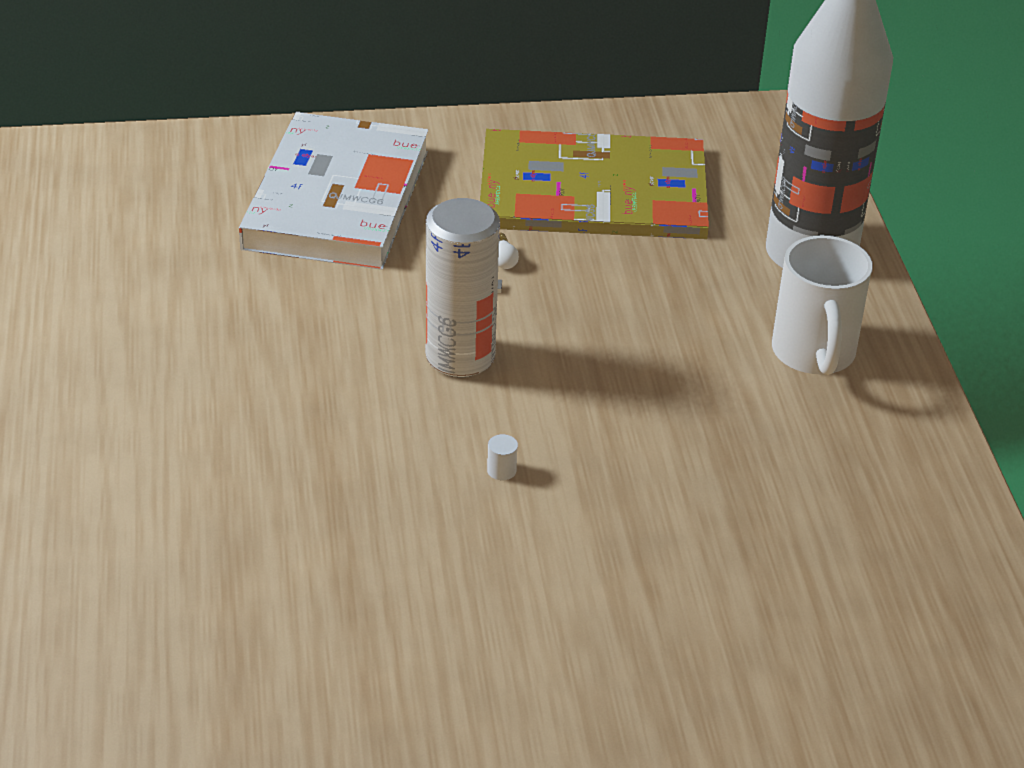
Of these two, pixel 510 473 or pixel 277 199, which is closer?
pixel 510 473

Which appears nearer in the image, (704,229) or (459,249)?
(459,249)

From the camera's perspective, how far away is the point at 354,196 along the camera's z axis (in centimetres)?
164.7

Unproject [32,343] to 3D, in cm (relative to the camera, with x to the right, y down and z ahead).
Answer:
(-36.6, -3.1, 152.8)

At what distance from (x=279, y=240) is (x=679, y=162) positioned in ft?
1.17

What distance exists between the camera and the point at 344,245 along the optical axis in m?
1.60

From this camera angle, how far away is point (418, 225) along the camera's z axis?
1659mm

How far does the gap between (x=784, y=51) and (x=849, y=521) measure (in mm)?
2060

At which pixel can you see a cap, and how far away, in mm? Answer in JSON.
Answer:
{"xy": [502, 457], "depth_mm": 1415}

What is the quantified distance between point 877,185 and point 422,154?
1484 mm

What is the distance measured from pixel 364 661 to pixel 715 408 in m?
0.36

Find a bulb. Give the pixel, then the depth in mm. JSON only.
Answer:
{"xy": [507, 253], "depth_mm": 1604}

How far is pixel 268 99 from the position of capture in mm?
2033

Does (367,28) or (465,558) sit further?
(367,28)

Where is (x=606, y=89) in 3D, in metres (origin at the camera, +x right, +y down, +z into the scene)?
(0.098, -0.306, 2.081)

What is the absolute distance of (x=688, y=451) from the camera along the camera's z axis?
4.787 ft

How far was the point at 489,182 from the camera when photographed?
168.7 cm

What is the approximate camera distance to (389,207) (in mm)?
1637

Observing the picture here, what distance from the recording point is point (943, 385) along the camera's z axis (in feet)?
5.00
